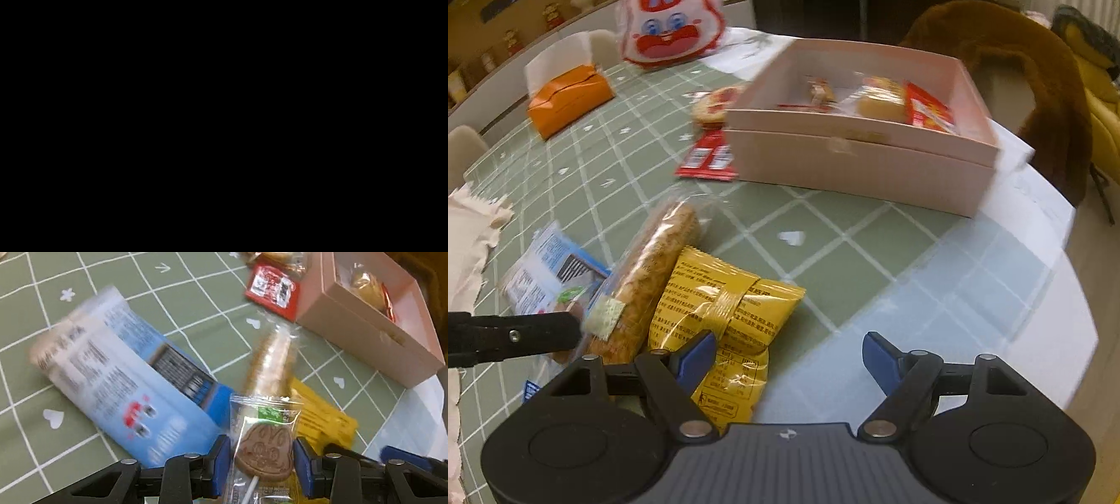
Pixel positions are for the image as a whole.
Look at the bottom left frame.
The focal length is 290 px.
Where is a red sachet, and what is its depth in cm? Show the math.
Location: (274, 289)
Edge pixels: (250, 277), (297, 303)
Apparent span = sqrt((297 - 250)**2 + (303 - 277)**2) = 54 px
True span ~ 6.3 cm
Distance = focal length * true span / apparent span = 290 * 6.3 / 54 = 33.8 cm
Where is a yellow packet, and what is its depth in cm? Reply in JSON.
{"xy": [321, 423], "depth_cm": 24.8}
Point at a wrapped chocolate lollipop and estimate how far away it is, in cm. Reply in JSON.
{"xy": [264, 452], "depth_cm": 14.4}
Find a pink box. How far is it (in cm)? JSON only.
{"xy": [371, 311], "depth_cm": 28.6}
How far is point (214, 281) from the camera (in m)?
0.291
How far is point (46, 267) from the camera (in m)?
0.200
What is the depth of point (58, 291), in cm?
19.8
